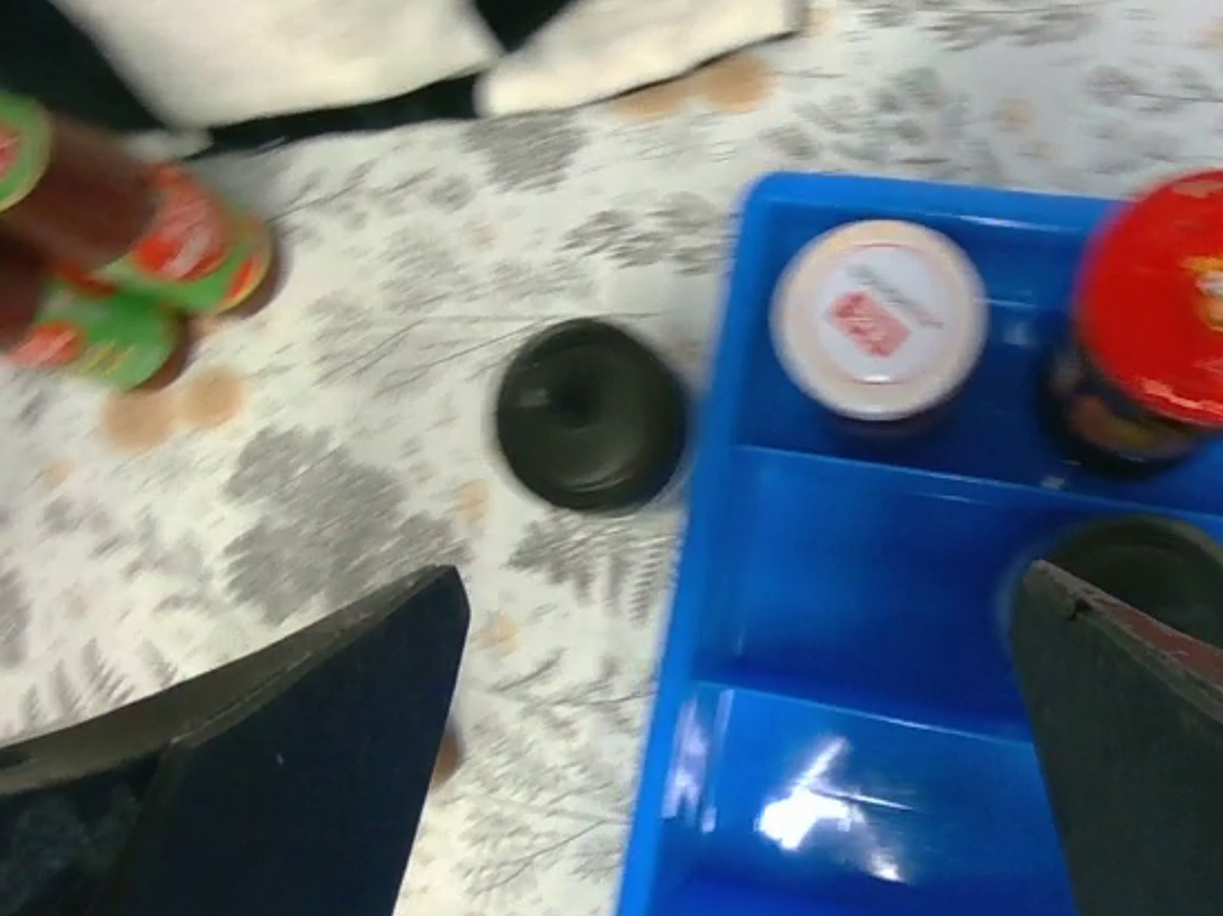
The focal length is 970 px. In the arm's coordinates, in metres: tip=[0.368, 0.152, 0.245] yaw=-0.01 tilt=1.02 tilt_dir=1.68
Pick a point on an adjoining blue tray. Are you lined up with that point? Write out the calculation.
Adjoining blue tray: at (843, 859)
Going straight down, the gripper lands at: (852, 586)
Offset right in the picture ≈ -0.005 m
Offset up in the picture ≈ -0.104 m
Picture right, in the arm's axes = (cos(yaw), sin(yaw)) = (cos(-0.01), sin(-0.01)) = (1.000, -0.010)
Picture up, in the arm's axes = (-sin(yaw), cos(yaw)) = (0.010, 1.000)
Move = offset right × picture right + offset up × picture up = -0.005 × (1.000, -0.010) + (-0.104) × (0.010, 1.000) = (-0.006, -0.104) m
Target = tip + move = (0.368, 0.152) + (-0.006, -0.104) = (0.362, 0.048) m
Length of the move = √((-0.006)² + (-0.104)²) = 0.104 m
Lined up (within 0.02 m)? 0.104 ≥ 0.02, so no
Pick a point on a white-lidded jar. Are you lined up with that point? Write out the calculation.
White-lidded jar: at (877, 310)
Going straight down, the gripper lands at: (852, 586)
Offset right in the picture ≈ 0.017 m
Offset up in the picture ≈ 0.083 m
Picture right, in the arm's axes = (cos(yaw), sin(yaw)) = (cos(-0.01), sin(-0.01)) = (1.000, -0.010)
Picture up, in the arm's axes = (-sin(yaw), cos(yaw)) = (0.010, 1.000)
Move = offset right × picture right + offset up × picture up = 0.017 × (1.000, -0.010) + 0.083 × (0.010, 1.000) = (0.018, 0.083) m
Target = tip + move = (0.368, 0.152) + (0.018, 0.083) = (0.386, 0.235) m
Length of the move = √(0.018² + 0.083²) = 0.085 m
Lined up (within 0.02 m)? 0.085 ≥ 0.02, so no
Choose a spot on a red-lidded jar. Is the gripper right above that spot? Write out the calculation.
Red-lidded jar: at (1217, 310)
Going straight down, the gripper lands at: (852, 586)
Offset right in the picture ≈ 0.102 m
Offset up in the picture ≈ 0.066 m
Picture right, in the arm's axes = (cos(yaw), sin(yaw)) = (cos(-0.01), sin(-0.01)) = (1.000, -0.010)
Picture up, in the arm's axes = (-sin(yaw), cos(yaw)) = (0.010, 1.000)
Move = offset right × picture right + offset up × picture up = 0.102 × (1.000, -0.010) + 0.066 × (0.010, 1.000) = (0.103, 0.065) m
Target = tip + move = (0.368, 0.152) + (0.103, 0.065) = (0.471, 0.217) m
Length of the move = √(0.103² + 0.065²) = 0.122 m
Lined up (within 0.02 m)? 0.122 ≥ 0.02, so no
